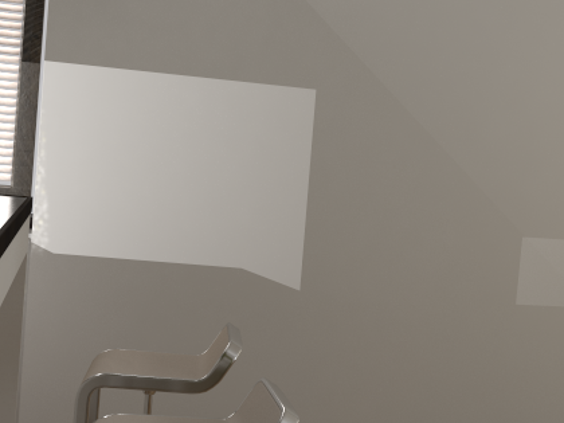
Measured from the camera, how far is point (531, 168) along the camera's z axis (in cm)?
515

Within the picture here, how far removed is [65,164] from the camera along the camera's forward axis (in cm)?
484

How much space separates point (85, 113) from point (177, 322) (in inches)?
36.5

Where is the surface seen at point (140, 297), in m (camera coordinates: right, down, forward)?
(-0.58, 0.35, 4.92)

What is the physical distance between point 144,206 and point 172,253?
0.22 meters

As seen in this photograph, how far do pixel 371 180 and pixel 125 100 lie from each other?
3.50 feet

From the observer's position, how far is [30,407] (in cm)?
488

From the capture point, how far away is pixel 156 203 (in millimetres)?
4903

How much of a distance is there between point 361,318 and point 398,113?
0.89 meters

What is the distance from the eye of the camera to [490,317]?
5165 millimetres

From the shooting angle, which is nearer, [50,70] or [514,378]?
[50,70]

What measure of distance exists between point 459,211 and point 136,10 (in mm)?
1586

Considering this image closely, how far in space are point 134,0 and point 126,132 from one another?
0.52 meters

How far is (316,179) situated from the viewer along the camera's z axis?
5004mm

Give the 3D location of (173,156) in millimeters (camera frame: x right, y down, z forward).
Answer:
(-438, -221, 4906)

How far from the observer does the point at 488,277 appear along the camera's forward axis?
5152 millimetres

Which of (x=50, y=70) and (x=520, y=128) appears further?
(x=520, y=128)

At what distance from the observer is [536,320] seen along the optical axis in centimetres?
520

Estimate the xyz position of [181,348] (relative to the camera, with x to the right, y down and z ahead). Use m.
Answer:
(-0.42, 0.57, 4.96)

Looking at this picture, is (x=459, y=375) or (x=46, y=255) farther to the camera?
(x=459, y=375)

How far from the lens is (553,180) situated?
517 centimetres
